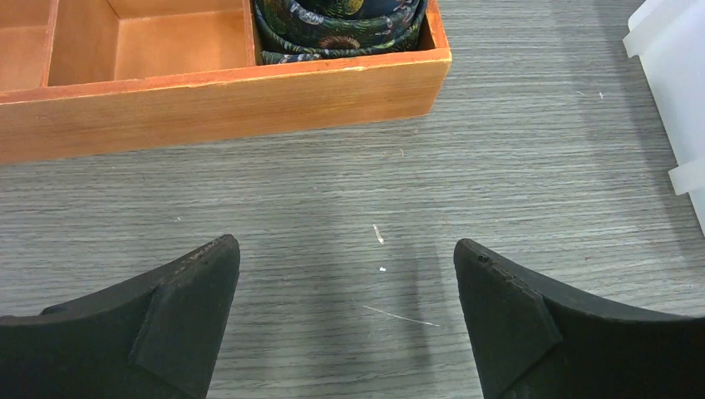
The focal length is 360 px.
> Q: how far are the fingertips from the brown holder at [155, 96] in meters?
0.102 m from the fingertips.
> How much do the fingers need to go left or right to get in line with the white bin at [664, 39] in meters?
Around 0.175 m right.
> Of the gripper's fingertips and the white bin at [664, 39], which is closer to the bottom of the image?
The gripper's fingertips are nearer the bottom of the image than the white bin at [664, 39].
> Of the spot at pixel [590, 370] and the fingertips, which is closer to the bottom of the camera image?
The spot at pixel [590, 370] is nearer the bottom of the camera image than the fingertips.
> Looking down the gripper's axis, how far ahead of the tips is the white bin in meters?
The white bin is 0.113 m ahead.
